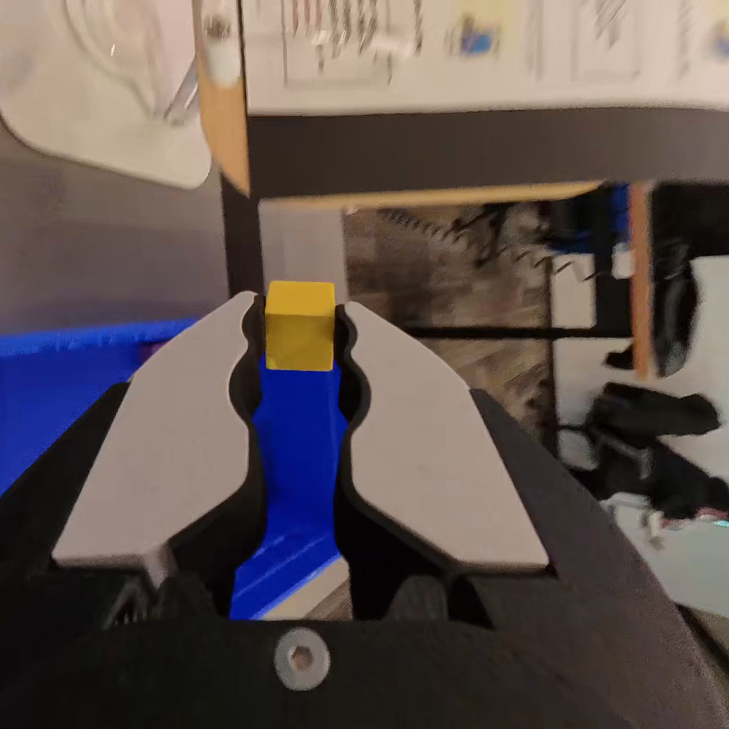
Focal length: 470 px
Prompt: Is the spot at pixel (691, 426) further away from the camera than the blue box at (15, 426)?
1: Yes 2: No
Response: 1

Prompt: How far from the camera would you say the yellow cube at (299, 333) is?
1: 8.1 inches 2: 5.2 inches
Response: 2

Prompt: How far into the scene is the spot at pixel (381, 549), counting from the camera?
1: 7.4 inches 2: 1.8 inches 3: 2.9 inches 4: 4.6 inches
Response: 3

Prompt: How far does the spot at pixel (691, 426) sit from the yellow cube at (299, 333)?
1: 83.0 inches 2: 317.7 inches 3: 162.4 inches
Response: 3

